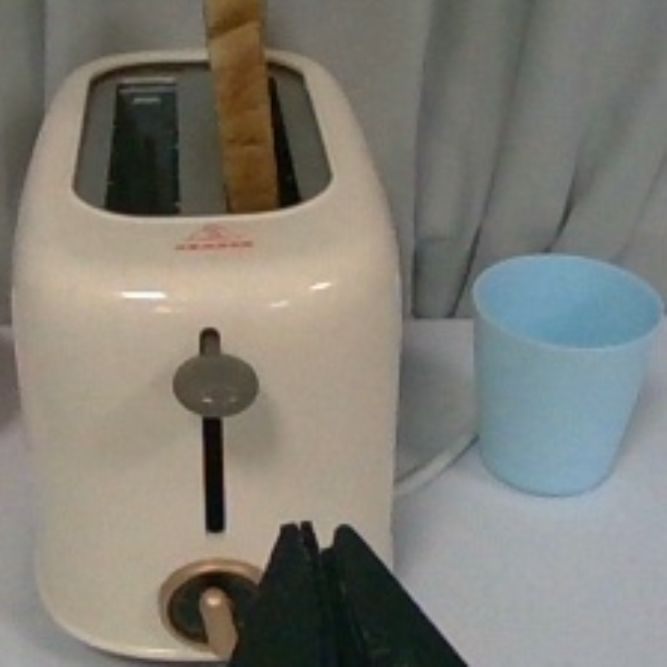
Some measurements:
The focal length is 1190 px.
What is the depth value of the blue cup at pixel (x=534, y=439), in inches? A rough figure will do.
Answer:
19 inches.
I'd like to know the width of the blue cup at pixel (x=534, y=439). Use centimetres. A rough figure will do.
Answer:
6 centimetres.
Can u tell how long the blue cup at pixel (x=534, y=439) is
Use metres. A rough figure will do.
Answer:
0.10 metres.
